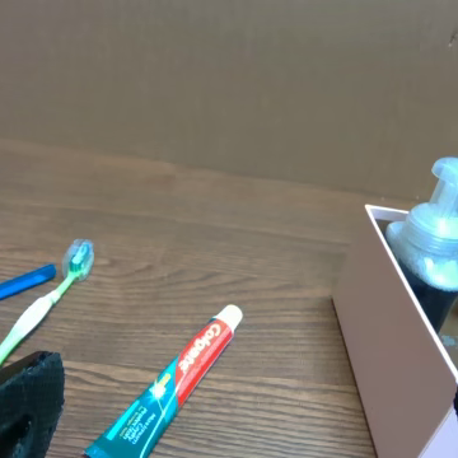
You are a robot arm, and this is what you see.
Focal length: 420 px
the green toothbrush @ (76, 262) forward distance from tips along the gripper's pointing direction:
22.9 cm
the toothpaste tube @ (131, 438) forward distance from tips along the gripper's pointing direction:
8.9 cm
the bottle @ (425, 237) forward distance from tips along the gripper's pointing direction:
17.7 cm
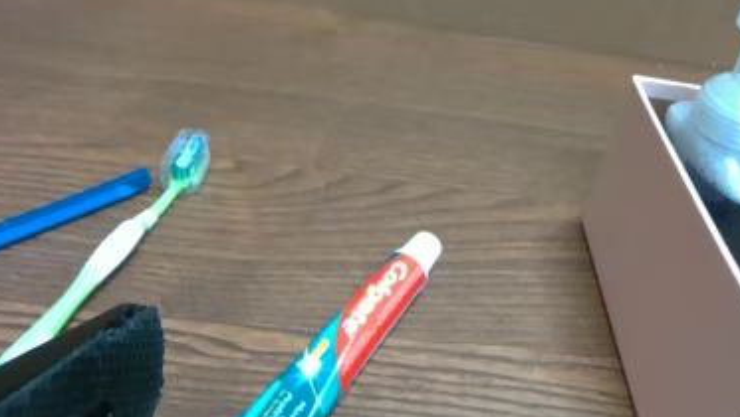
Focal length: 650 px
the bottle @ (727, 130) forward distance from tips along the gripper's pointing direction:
17.7 cm
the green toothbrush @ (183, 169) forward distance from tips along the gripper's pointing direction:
22.8 cm
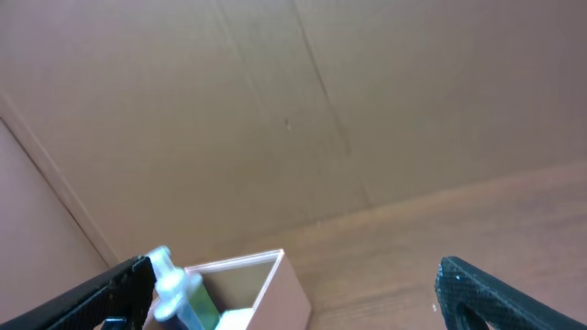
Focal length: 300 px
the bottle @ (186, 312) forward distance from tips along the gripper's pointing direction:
20.7 cm
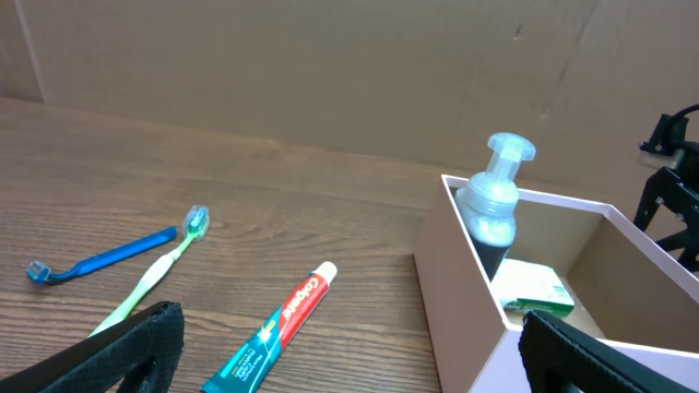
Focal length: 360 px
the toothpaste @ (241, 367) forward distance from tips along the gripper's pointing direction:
9.5 cm
